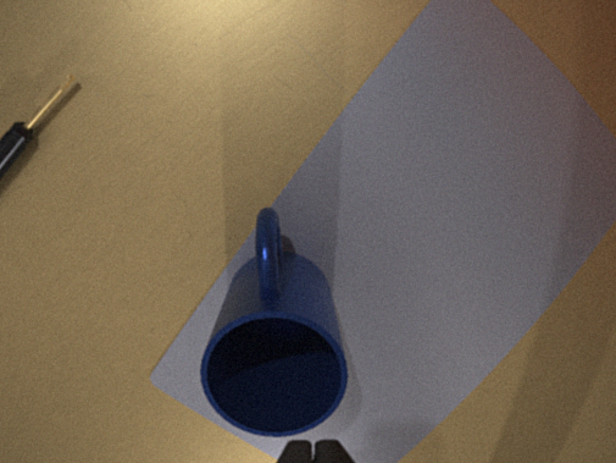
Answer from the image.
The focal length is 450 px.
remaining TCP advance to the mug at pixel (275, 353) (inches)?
~6.1in
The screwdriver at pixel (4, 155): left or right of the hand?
Left
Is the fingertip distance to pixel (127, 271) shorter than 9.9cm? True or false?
False
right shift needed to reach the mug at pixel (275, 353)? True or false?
False
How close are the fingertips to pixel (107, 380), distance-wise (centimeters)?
~23.7cm
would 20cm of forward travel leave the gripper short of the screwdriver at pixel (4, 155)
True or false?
False
